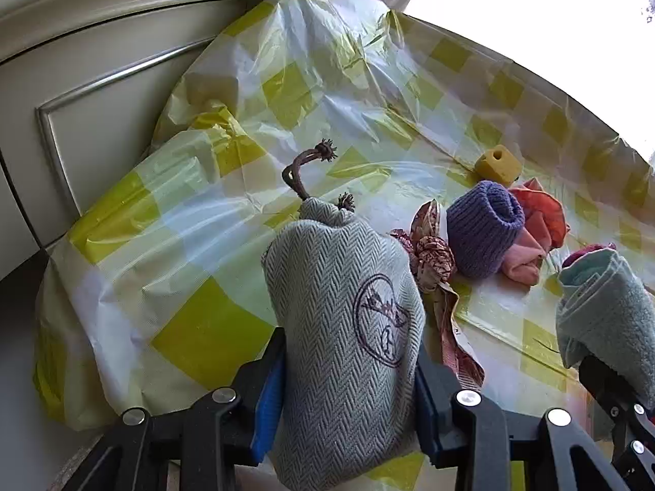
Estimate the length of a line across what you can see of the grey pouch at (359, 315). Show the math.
Actual size: about 5.2 cm
Edges: (277, 319), (424, 313)
Apparent size = sqrt((424 - 277)^2 + (319 - 313)^2) = 147 px
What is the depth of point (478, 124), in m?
0.43
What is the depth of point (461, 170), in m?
0.39
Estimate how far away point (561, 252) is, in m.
0.33
